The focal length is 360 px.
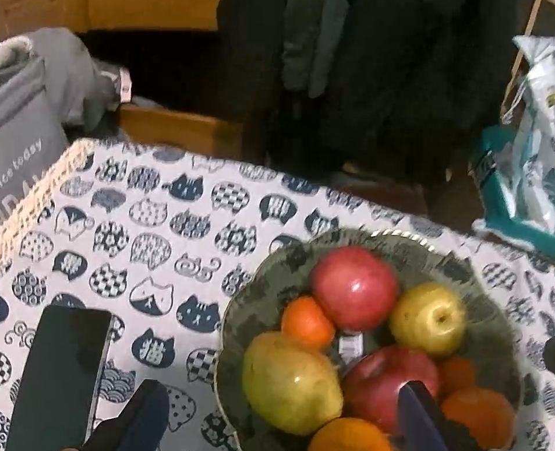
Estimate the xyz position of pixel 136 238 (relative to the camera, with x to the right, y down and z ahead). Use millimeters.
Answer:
(-144, 9, 347)

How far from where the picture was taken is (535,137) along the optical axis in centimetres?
45.3

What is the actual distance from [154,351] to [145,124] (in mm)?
666

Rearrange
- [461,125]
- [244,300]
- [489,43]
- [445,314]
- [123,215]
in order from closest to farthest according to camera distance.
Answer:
[445,314]
[244,300]
[123,215]
[489,43]
[461,125]

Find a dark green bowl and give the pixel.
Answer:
(487, 337)

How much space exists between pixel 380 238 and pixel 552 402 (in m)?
0.247

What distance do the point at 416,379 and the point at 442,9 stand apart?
46.3cm

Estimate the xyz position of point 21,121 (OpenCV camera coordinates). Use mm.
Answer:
(-327, -151, 365)

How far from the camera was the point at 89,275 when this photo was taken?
1.033 feet

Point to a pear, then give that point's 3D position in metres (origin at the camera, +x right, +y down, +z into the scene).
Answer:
(290, 390), at (0.008, 0.102, 0.206)

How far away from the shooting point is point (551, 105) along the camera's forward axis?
0.402 metres

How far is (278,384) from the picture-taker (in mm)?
209

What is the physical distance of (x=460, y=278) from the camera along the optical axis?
293 millimetres

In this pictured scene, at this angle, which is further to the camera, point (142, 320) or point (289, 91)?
point (289, 91)

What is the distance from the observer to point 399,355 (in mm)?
230

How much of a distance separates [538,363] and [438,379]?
148mm

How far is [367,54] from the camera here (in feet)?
1.454

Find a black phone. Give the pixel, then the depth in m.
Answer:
(56, 390), 0.228 m

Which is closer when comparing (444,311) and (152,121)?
(444,311)

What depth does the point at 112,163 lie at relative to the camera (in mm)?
403
